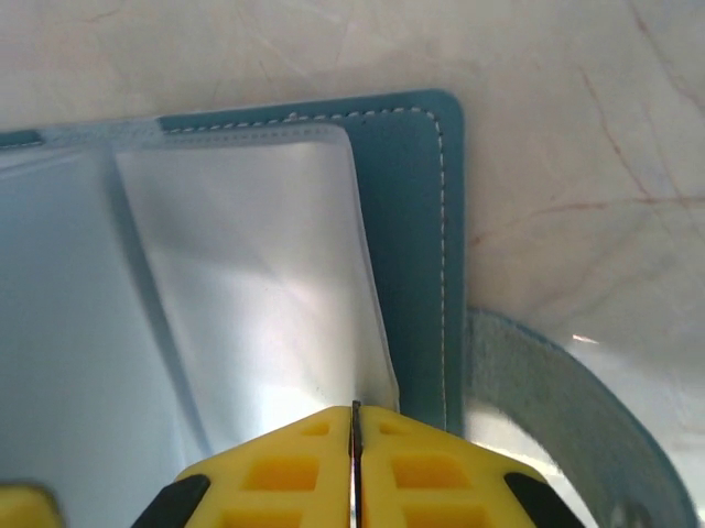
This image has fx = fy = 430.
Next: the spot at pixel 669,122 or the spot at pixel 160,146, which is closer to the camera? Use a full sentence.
Measured from the camera, the closer of the spot at pixel 669,122 and the spot at pixel 160,146 is the spot at pixel 669,122.
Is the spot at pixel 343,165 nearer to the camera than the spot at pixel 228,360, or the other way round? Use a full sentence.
In the depth comparison of the spot at pixel 228,360 and the spot at pixel 343,165, the closer one is the spot at pixel 343,165.
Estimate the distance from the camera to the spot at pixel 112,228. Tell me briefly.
The spot at pixel 112,228 sits 0.100 m from the camera.
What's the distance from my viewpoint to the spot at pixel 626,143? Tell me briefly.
The depth of the spot at pixel 626,143 is 0.065 m.
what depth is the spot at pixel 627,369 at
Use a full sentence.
The distance from the camera to the spot at pixel 627,369 is 0.080 m.
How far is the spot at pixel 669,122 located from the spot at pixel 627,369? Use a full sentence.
The segment joining the spot at pixel 669,122 and the spot at pixel 627,369 has a length of 0.044 m.
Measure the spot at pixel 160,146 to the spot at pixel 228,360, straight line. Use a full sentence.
In the real scene, the spot at pixel 160,146 and the spot at pixel 228,360 are separated by 0.051 m, point to point.
